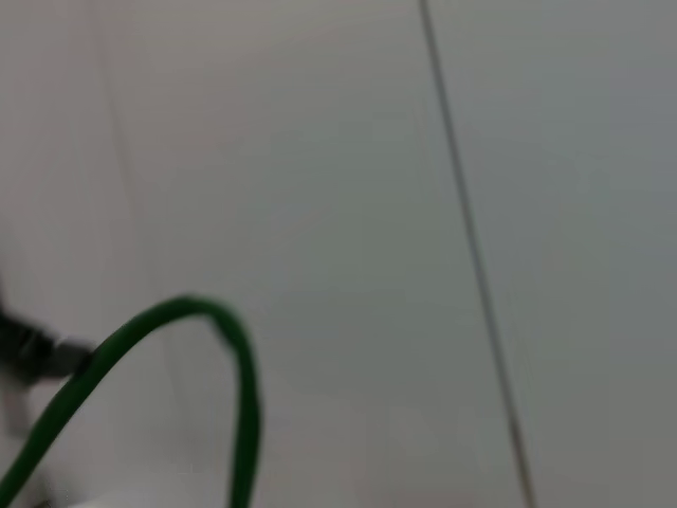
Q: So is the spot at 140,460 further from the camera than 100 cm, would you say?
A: no
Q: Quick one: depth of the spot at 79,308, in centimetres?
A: About 83 cm from the camera.
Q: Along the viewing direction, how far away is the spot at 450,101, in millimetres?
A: Estimated at 404 mm.
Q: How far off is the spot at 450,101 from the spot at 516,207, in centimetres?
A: Somewhere around 8 cm.
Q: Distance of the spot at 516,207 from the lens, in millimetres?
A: It's about 390 mm away.
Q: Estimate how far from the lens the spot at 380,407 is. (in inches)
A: The depth is 20 in.
